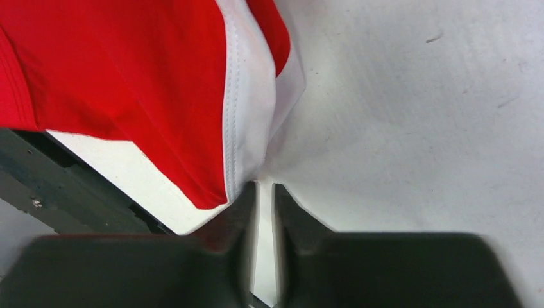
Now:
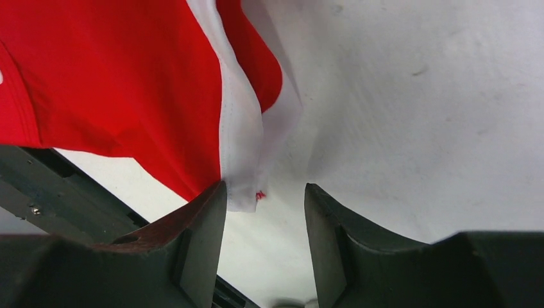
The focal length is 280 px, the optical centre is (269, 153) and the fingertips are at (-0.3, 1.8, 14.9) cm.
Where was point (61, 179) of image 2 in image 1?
[62, 169]
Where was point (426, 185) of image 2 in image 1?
[439, 167]
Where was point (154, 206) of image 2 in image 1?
[155, 197]
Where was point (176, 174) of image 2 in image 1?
[178, 162]
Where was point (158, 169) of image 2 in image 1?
[158, 157]
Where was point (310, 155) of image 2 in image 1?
[316, 136]
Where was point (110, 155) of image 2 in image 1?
[108, 138]
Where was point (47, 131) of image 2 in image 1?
[43, 113]
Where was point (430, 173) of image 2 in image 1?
[444, 153]
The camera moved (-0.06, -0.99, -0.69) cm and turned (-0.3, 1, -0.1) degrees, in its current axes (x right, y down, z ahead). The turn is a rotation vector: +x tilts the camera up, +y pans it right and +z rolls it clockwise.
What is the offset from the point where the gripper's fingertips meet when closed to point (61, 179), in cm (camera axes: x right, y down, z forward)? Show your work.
Same point in image 1: (62, 169)
Lens distortion: small
Without the rotation = (62, 169) rotated by (0.3, -1, 0.1) degrees = (54, 167)
Parallax in y = 167 - 179 = -12 px
Pixels from centre = 167 - 153 = 14 px
Depth = (focal length * move down - pixels from centre * move ahead) / parallax = (280 * (-0.99) - 14 * (-0.69)) / (-12) = (-277.2 - (-9.66)) / (-12) = -267.54 / (-12) = 22.3 cm
Right of the camera ≈ -16.9 cm
Down from the camera ≈ 2.1 cm
Offset = (right, down, depth) - fingertips = (-16.9, 2.1, 22.3) - (-0.3, 1.8, 14.9) = (-16.6, 0.3, 7.4) cm
Is that point where the fingertips would close? no
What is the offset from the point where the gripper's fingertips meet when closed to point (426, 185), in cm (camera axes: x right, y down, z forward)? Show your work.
Same point in image 1: (439, 167)
Lens distortion: small
Without the rotation = (439, 167) rotated by (0.3, -1, 0.1) degrees = (432, 166)
Parallax in y = 166 - 185 = -19 px
Pixels from centre = 166 - 153 = 13 px
Depth = (focal length * move down - pixels from centre * move ahead) / parallax = (280 * (-0.99) - 13 * (-0.69)) / (-19) = (-277.2 - (-8.97)) / (-19) = -268.23 / (-19) = 14.1 cm
Right of the camera = (x - centre x) * depth / focal length = (426 - 269) * 14.1 / 280 = 7.9 cm
Down from the camera = (y - centre y) * depth / focal length = (185 - 153) * 14.1 / 280 = 1.6 cm
Offset = (right, down, depth) - fingertips = (7.9, 1.6, 14.1) - (-0.3, 1.8, 14.9) = (8.2, -0.2, -0.8) cm
Is that point where the fingertips would close? no
